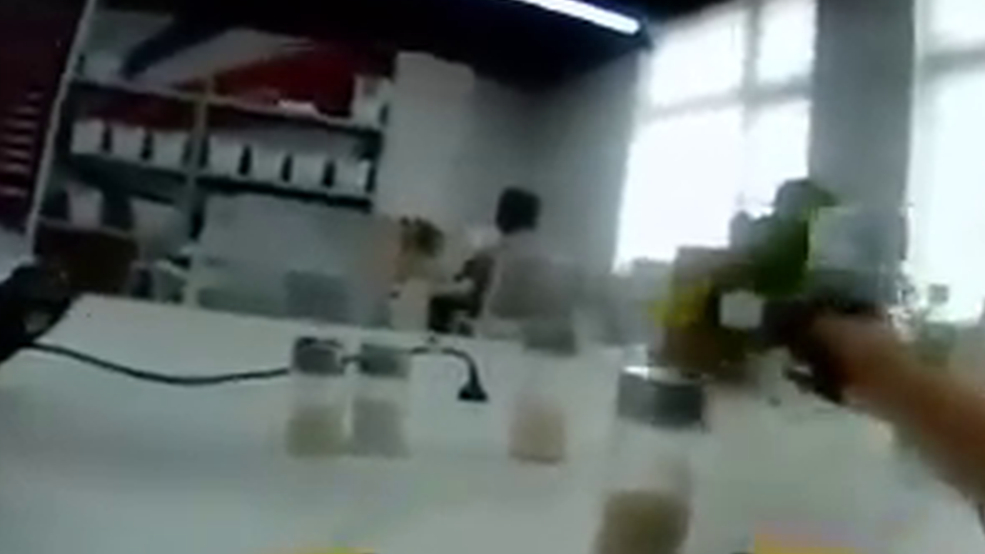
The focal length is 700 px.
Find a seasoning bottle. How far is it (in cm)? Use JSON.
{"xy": [656, 445], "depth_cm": 36.6}
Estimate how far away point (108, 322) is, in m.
0.865
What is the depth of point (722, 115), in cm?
402.2
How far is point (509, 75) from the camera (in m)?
5.870
